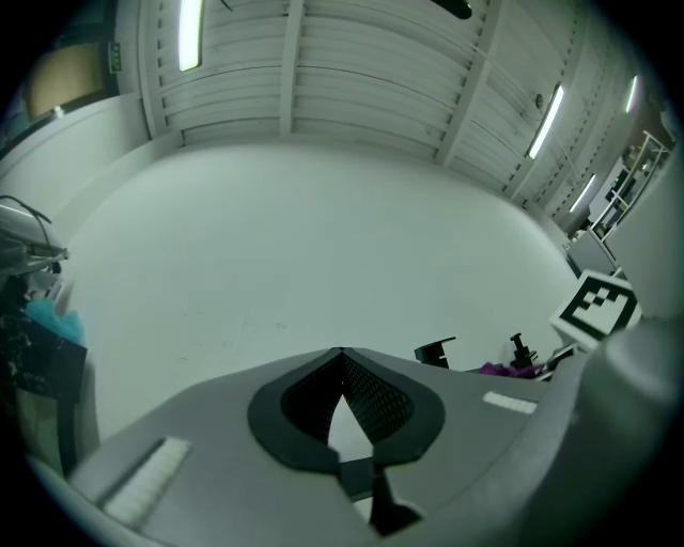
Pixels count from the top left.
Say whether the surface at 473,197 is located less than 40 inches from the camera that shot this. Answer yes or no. No
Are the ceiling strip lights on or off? They're on.
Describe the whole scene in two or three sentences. A gripper with black, textured fingers fills the bottom of a fisheye view, facing a big, mostly bare white surface. A black and white square marker, some small black parts and something purple are on the right, with a dark box-like object and something light blue on the left. Above is a white panelled ceiling with strip lights.
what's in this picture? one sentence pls A fisheye wrist-camera view of a black and grey gripper in front of a large plain white surface, with a white panelled ceiling above and clutter at both sides.
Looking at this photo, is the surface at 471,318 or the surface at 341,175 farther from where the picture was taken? surface at 341,175
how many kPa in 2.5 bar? 2.5 bar is 250 kPa.
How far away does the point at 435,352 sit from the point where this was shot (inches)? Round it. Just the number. 9
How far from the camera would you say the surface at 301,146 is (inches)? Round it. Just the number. 43
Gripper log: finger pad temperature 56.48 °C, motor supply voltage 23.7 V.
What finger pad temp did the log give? The finger pad temperature was 56.48 °C.
